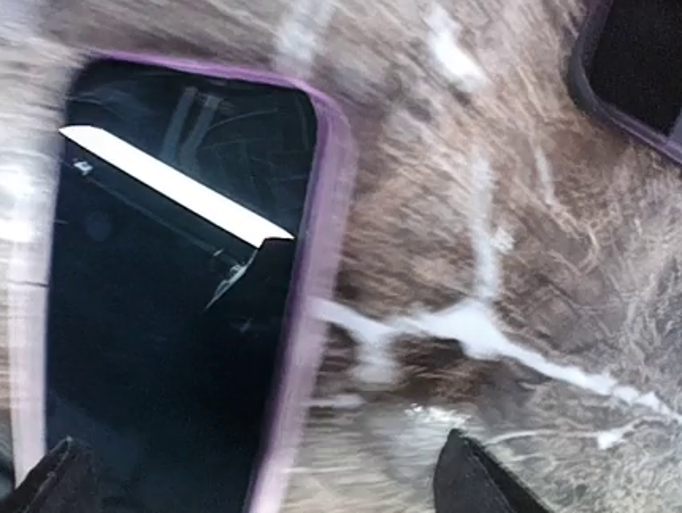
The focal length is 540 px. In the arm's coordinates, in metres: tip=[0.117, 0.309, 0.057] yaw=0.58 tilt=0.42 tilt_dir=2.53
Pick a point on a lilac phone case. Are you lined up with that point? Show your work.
Lilac phone case: at (329, 194)
Going straight down, the gripper lands at: (296, 382)
Gap right in the image ~ 0.008 m
Gap up in the image ~ 0.049 m
Image right, in the arm's axes = (cos(yaw), sin(yaw)) = (cos(0.58), sin(0.58)) = (0.836, 0.548)
Image up, in the arm's axes = (-sin(yaw), cos(yaw)) = (-0.548, 0.836)
Move = gap right * image right + gap up * image up = 0.008 * (0.836, 0.548) + 0.049 * (-0.548, 0.836) = (-0.020, 0.045) m
Target = tip + move = (0.117, 0.309) + (-0.020, 0.045) = (0.097, 0.354) m
Distance to move = sqrt((-0.020)**2 + 0.045**2) = 0.049 m
Lined up (within 0.02 m)? 0.049 >= 0.02, so no
